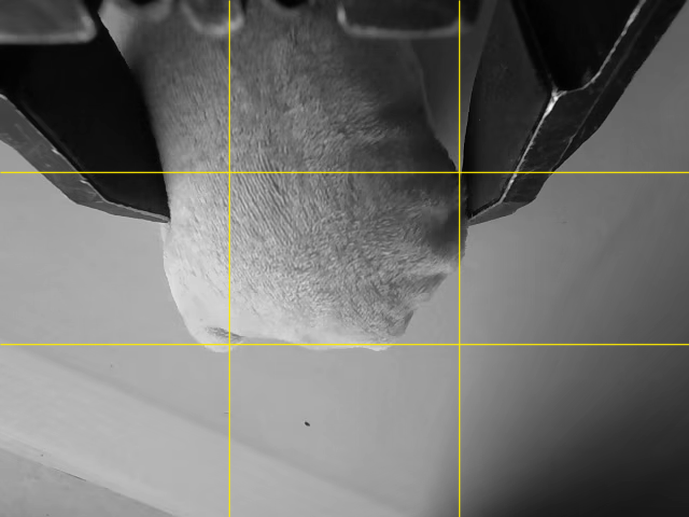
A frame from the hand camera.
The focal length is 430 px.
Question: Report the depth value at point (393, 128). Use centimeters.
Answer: 7.6 centimeters.

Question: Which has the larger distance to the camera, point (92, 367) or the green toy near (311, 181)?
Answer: Point (92, 367).

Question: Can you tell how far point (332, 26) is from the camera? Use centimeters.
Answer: 7.0 centimeters.

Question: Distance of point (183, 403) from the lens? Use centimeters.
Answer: 17.2 centimeters.

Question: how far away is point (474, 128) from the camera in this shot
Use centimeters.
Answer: 8.7 centimeters.

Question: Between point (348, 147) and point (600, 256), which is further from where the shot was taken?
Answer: Point (600, 256).

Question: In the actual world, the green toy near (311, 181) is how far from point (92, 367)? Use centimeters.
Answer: 14.6 centimeters.

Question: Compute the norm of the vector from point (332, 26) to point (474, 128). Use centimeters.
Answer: 3.5 centimeters.

